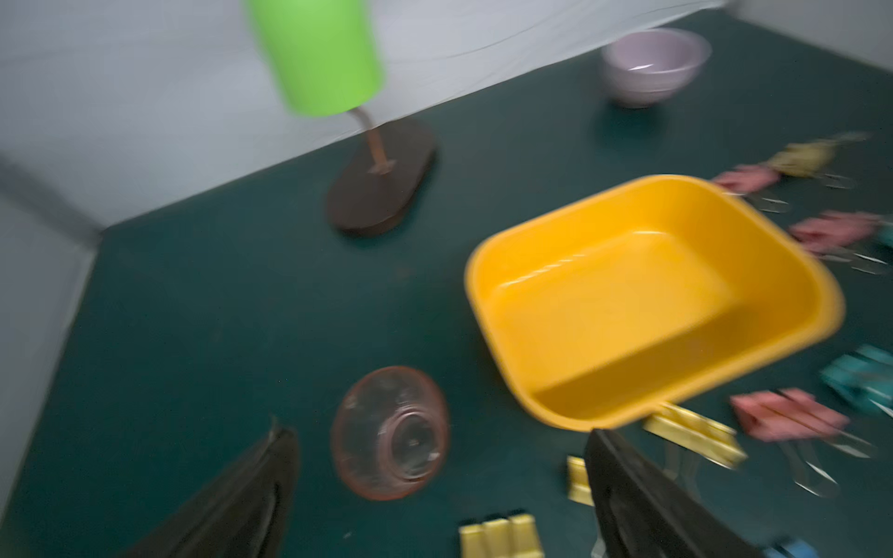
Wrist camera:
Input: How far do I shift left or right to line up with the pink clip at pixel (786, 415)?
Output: 25 cm to the right.
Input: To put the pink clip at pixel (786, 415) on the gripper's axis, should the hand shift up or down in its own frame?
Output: Down.
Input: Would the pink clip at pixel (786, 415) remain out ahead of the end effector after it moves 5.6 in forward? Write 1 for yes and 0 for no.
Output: 0
